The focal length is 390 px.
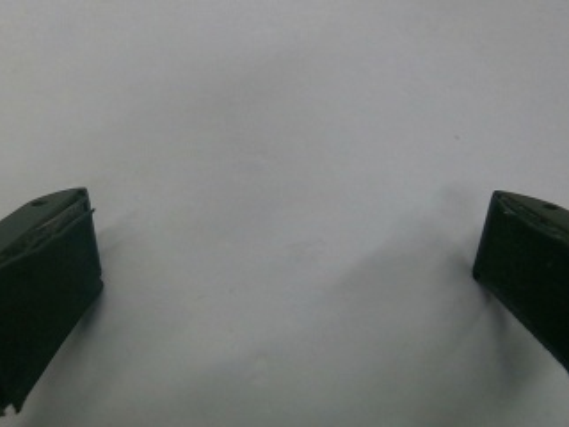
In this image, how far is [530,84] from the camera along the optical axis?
12.8cm

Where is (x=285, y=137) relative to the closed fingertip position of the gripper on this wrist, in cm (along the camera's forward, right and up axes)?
(0.1, -0.3, 2.4)

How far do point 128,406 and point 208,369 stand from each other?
1.9 centimetres

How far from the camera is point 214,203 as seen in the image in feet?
0.340

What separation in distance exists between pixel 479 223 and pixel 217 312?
0.242 feet

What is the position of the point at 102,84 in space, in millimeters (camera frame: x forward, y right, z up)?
(115, -56, 40)

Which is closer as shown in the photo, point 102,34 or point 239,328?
point 239,328

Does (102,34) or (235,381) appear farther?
(102,34)

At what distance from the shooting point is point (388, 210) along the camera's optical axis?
0.351 ft

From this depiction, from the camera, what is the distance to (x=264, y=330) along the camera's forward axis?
0.093 m

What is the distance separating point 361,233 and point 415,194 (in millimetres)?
20

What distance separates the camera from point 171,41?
0.404 feet

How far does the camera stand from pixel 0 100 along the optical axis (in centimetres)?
11.0

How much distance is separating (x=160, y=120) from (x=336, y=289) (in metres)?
0.069

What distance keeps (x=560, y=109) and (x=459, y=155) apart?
0.040 meters

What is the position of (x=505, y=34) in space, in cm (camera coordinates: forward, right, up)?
(13.6, 7.6, 6.1)

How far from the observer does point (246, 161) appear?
0.358ft

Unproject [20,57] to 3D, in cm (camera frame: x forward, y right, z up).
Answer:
(11.6, -8.4, 4.9)

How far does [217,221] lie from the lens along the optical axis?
0.102 metres

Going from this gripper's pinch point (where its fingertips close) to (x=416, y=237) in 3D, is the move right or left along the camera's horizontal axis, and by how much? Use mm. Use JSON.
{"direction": "right", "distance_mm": 32}

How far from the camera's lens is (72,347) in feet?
0.288

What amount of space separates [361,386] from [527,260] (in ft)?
0.146

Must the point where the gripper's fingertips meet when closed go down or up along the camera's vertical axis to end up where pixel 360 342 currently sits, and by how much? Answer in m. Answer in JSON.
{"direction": "down", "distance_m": 0.029}

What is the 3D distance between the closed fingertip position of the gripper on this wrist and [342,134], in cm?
2.9
